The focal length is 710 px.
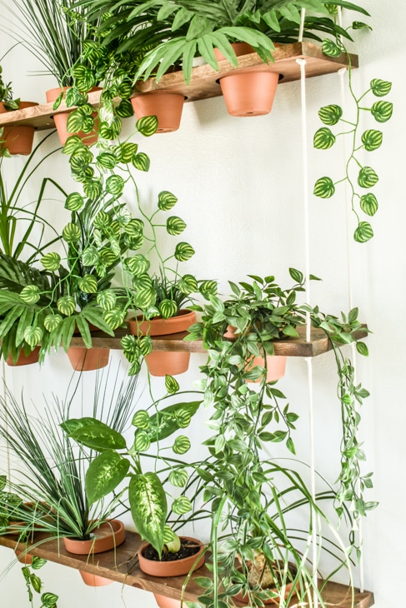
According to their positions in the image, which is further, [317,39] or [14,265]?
[14,265]

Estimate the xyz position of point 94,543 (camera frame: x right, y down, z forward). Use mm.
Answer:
(-260, 574, 1691)

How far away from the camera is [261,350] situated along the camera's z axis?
4.26 feet

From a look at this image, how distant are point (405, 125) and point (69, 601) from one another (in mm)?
1643

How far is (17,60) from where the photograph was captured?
2077 millimetres

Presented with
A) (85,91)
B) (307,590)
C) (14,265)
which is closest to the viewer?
(307,590)

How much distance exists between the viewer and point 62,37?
5.58 ft

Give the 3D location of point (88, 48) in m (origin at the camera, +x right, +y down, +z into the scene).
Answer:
(-0.23, -0.53, 1.45)

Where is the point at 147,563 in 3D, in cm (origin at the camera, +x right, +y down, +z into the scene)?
(-12, 57, 155)

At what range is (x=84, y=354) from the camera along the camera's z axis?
1.72 m

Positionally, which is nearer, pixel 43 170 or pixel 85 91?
pixel 85 91

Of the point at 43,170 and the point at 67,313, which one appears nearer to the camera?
the point at 67,313

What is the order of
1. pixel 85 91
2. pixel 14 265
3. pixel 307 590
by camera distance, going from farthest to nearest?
pixel 14 265
pixel 85 91
pixel 307 590

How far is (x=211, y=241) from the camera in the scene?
1.67 meters

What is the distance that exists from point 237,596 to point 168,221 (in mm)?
776

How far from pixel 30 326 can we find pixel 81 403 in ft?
1.70

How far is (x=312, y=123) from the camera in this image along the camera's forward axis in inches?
58.3

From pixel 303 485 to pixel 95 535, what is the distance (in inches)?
25.0

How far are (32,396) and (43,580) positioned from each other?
22.7 inches

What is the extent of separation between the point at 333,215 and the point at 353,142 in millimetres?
155

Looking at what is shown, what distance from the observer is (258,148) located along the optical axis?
1.56 meters

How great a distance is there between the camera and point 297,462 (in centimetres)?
156

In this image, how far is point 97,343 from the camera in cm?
159
